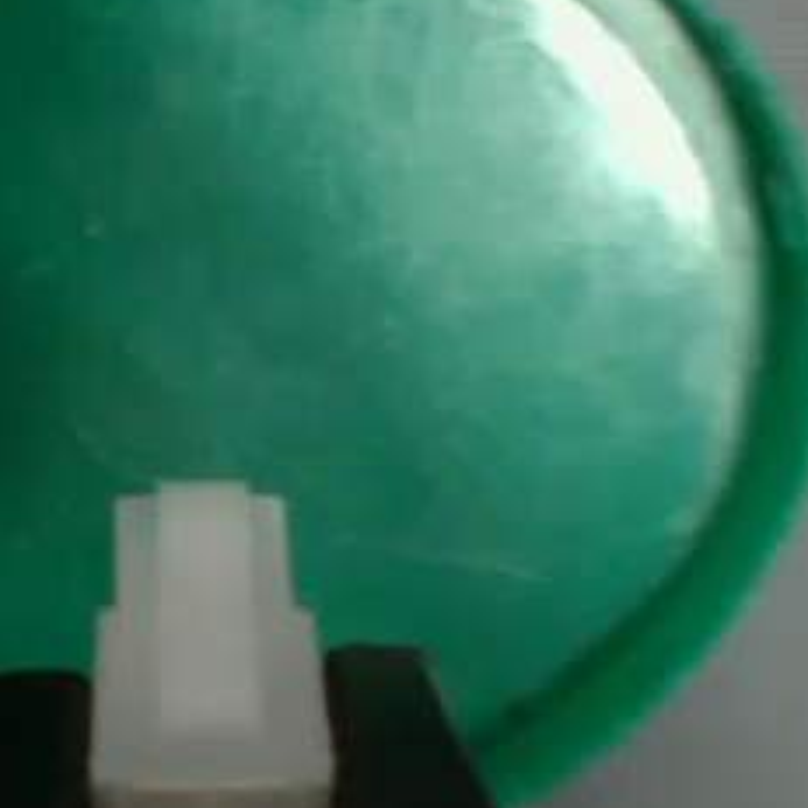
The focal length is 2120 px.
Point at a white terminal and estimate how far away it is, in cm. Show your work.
Pixel: (211, 732)
Endpoints: (92, 781), (330, 781)
Size in the image = 330 - 92 = 238 px
Physical size: about 1.1 cm
Depth = focal length * physical size / size in the image = 2120 * 1.1 / 238 = 9.8 cm
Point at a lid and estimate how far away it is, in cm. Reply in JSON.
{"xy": [288, 152], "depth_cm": 14.9}
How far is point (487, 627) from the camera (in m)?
0.168
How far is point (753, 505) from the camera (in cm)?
16.4
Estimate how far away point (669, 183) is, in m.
0.152
